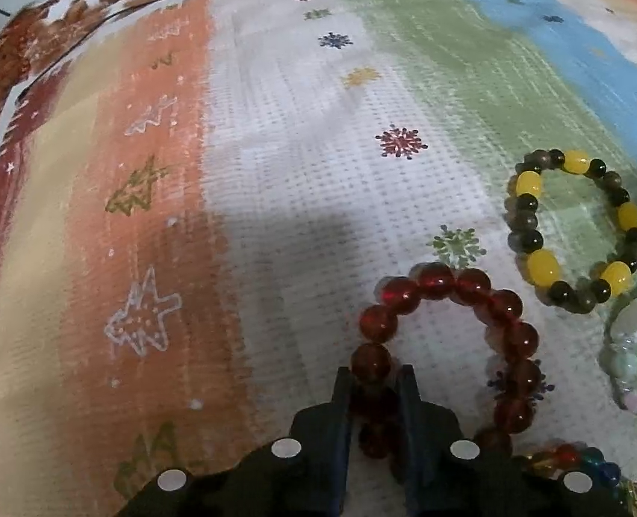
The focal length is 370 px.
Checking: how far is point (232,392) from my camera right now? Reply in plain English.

The scene depth at point (232,392) is 12.0 centimetres.

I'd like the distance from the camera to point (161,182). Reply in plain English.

The scene depth at point (161,182) is 17.7 centimetres.

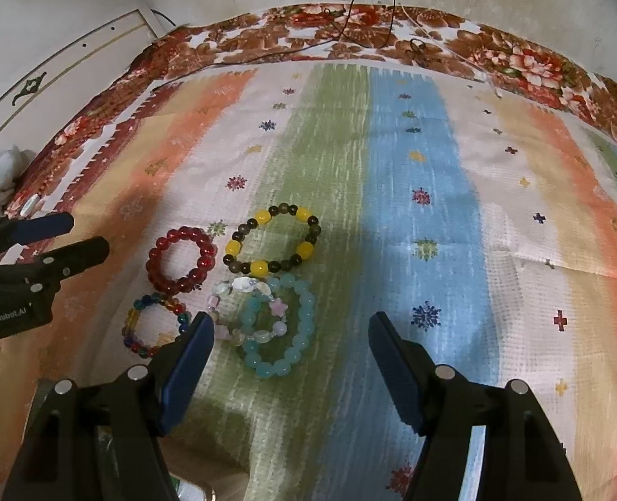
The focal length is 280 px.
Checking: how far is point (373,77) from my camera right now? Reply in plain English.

The scene depth at point (373,77) is 41.6 centimetres.

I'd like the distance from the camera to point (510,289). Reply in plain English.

The scene depth at point (510,289) is 18.8 centimetres.

